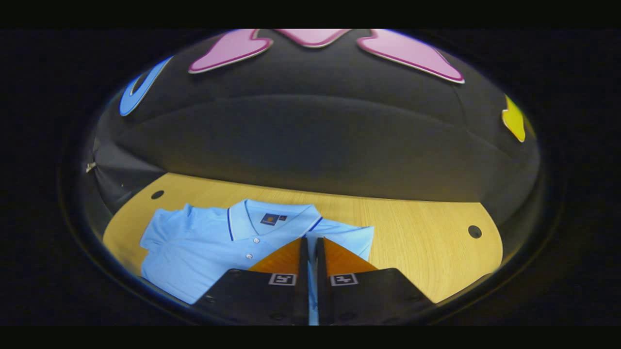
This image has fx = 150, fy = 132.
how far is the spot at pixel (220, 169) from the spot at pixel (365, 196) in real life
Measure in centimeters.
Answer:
Approximately 36.0 cm
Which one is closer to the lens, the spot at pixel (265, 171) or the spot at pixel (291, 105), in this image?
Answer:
The spot at pixel (291, 105)
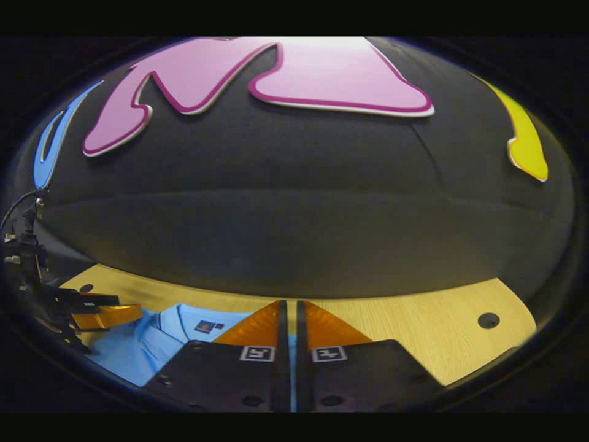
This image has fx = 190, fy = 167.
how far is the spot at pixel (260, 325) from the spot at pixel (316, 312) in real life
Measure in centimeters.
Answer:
Approximately 4.3 cm
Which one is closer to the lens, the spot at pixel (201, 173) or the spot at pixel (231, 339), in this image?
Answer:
The spot at pixel (231, 339)
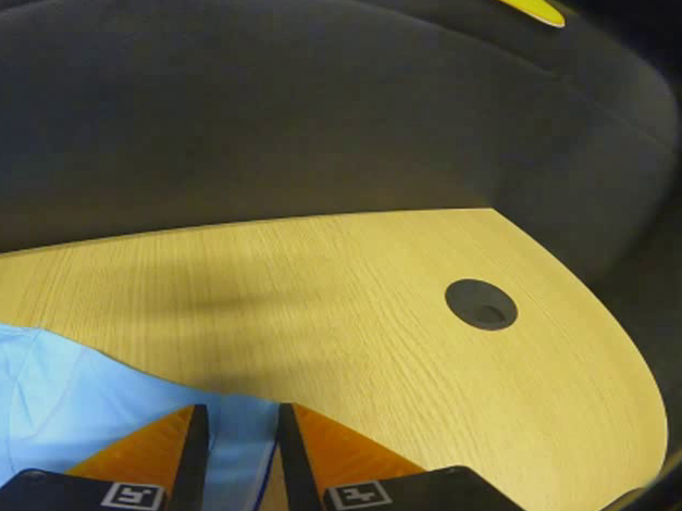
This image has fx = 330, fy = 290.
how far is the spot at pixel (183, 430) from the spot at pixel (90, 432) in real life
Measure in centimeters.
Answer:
Approximately 6.2 cm
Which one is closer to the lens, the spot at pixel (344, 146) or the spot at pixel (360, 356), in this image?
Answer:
The spot at pixel (360, 356)
